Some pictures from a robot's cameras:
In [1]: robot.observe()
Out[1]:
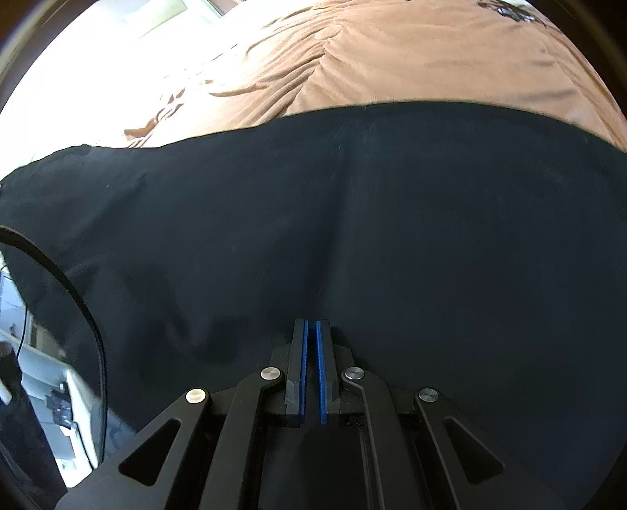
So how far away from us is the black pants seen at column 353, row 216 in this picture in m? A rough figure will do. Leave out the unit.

0.14

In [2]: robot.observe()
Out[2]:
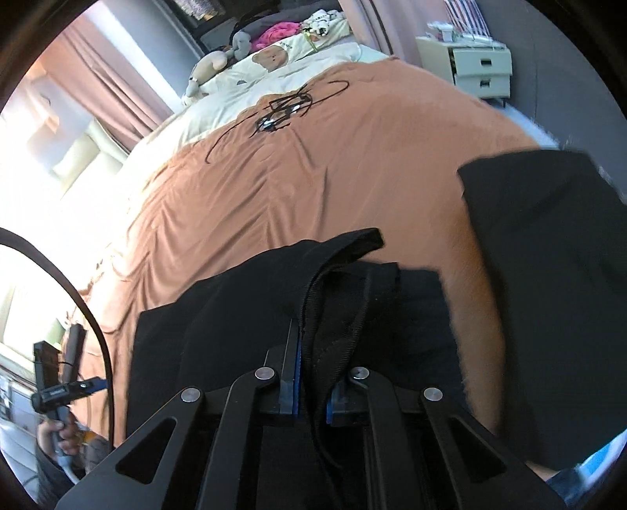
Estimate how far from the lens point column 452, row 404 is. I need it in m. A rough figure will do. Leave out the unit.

0.06

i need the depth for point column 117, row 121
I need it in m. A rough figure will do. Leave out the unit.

1.06

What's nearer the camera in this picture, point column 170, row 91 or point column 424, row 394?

point column 424, row 394

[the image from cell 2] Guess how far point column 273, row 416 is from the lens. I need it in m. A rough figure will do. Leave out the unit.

0.07

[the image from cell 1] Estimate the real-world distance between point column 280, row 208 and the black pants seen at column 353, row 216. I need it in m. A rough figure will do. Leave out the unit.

0.05

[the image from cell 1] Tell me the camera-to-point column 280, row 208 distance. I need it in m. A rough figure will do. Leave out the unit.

0.16

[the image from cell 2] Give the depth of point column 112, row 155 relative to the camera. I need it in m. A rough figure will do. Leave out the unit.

1.21

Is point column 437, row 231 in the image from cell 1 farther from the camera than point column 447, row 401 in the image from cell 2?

Yes

